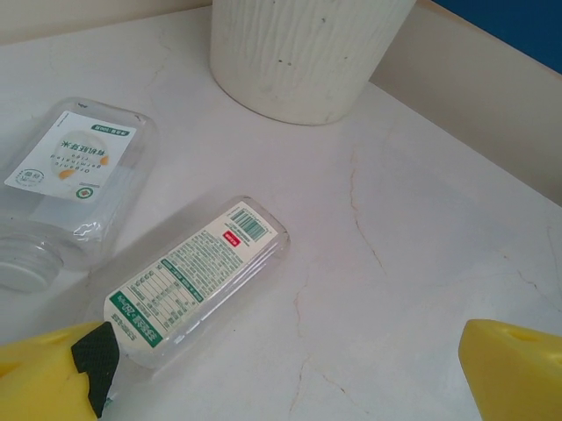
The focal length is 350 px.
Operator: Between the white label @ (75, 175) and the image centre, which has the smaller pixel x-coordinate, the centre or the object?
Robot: the object
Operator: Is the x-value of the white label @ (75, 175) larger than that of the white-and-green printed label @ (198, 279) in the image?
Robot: no
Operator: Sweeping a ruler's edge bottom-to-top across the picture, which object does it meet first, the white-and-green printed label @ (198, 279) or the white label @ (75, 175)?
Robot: the white-and-green printed label
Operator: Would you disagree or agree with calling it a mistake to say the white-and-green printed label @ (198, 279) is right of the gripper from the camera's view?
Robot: agree
